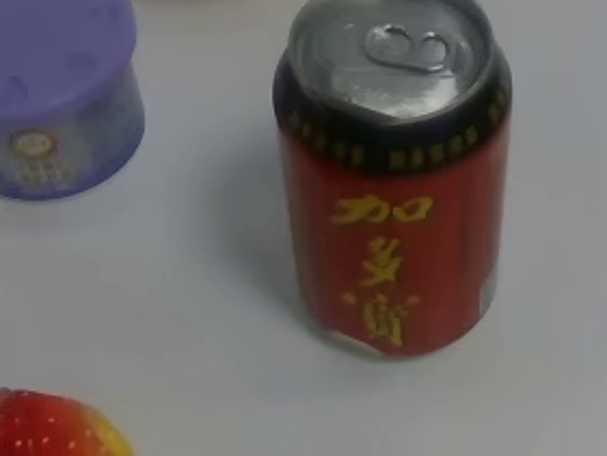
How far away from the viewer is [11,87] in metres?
0.435

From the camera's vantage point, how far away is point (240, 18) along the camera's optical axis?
524mm

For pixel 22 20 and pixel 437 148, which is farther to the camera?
pixel 22 20

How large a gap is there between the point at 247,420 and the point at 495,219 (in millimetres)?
103

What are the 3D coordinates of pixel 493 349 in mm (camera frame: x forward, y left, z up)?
(423, -62, -40)

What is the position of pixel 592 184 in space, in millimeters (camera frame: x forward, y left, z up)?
(459, -103, 16)

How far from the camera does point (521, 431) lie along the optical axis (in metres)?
0.404

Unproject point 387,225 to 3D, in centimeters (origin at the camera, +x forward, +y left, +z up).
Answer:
(35.7, -2.3, 0.1)

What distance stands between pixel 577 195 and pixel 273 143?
0.373ft

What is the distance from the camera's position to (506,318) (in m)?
0.429

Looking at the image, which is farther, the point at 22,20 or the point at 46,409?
the point at 22,20

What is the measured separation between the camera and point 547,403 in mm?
409

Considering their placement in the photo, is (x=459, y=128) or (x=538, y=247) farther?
(x=538, y=247)

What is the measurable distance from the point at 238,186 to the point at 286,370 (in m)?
0.080

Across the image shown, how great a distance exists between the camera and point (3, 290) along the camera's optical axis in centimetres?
45.5

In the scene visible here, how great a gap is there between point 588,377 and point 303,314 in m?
0.097

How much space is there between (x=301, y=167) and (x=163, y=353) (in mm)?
110

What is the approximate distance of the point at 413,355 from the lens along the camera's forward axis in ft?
1.384

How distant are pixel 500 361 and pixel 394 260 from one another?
7.0 cm

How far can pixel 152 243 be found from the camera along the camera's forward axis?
0.462m

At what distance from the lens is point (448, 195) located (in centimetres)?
35.0
